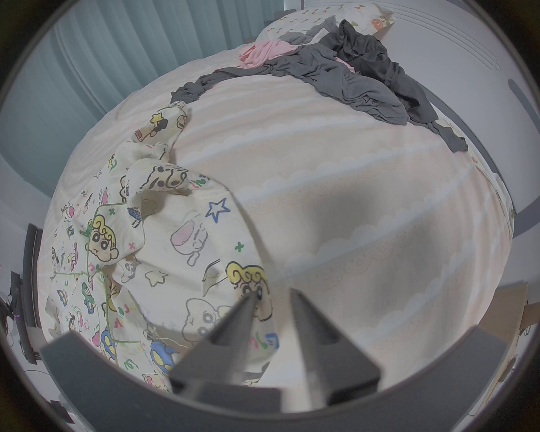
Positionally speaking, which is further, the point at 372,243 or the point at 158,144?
the point at 158,144

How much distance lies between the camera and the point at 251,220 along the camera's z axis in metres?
0.13

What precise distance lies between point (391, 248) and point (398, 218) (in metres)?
0.03

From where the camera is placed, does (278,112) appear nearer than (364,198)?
No

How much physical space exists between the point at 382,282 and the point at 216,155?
215 millimetres

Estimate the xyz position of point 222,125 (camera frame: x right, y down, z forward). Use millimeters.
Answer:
(-70, -137, 191)

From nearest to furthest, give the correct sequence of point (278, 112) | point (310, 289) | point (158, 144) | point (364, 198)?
point (310, 289) < point (364, 198) < point (158, 144) < point (278, 112)

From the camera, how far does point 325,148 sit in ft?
0.50

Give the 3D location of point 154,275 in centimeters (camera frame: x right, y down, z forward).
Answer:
(-11.5, 5.9, 11.6)

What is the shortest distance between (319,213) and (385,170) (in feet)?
0.34

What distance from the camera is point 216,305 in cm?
10.3

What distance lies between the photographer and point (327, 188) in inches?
5.23

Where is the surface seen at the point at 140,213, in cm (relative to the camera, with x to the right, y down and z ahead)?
(-13.8, -0.3, 12.5)

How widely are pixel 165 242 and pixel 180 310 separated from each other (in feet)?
0.22

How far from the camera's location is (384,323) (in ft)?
0.27

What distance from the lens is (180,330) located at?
9.4 cm

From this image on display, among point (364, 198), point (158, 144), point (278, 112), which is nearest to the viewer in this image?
point (364, 198)

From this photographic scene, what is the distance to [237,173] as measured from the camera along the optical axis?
150 mm

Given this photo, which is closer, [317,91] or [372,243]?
[372,243]

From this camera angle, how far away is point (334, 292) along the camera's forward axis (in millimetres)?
99

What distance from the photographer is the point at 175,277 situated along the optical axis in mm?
114

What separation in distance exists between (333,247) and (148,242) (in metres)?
0.19

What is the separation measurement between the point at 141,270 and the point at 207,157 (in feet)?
0.49
